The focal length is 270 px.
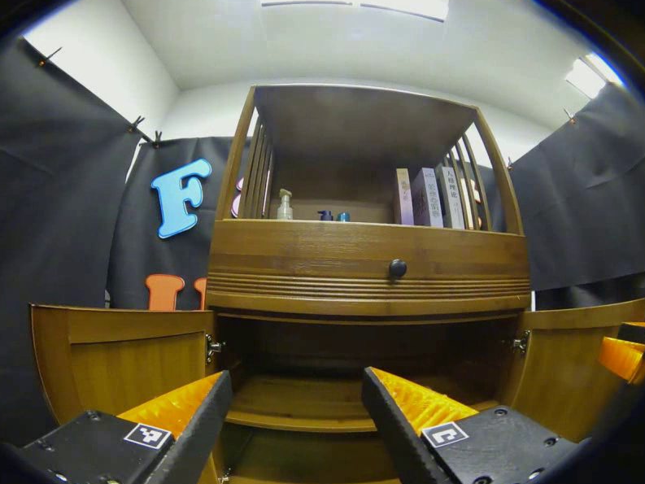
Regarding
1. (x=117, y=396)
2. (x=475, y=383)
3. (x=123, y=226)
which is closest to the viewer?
(x=117, y=396)

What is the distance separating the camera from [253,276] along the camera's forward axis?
1.127 ft

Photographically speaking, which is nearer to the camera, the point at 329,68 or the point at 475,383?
the point at 475,383

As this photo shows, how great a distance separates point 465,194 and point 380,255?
433 millimetres

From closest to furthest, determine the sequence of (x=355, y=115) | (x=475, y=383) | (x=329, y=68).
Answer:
(x=475, y=383)
(x=355, y=115)
(x=329, y=68)

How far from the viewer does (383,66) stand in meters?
1.496

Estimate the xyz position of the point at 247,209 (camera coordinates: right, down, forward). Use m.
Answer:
(-0.153, -0.077, 0.519)

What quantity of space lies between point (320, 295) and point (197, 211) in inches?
27.13

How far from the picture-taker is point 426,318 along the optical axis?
338 millimetres

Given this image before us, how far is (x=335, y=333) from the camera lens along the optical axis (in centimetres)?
62.3

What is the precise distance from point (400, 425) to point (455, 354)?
1.968ft

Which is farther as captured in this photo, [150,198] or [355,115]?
[150,198]

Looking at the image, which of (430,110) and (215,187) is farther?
(215,187)

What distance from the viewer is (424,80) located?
5.182 feet

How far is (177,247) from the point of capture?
0.796 m

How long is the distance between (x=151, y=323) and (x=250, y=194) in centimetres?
38.8

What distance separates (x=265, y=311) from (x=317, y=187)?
0.553 metres

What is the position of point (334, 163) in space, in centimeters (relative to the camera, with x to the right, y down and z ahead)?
(4.1, -27.7, 78.6)

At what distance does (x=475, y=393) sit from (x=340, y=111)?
2.577 feet

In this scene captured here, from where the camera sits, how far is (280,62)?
1465 mm

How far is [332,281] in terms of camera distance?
0.345 metres

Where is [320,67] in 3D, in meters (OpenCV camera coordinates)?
(0.022, -1.473, 1.529)

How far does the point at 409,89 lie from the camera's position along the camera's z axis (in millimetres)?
1660
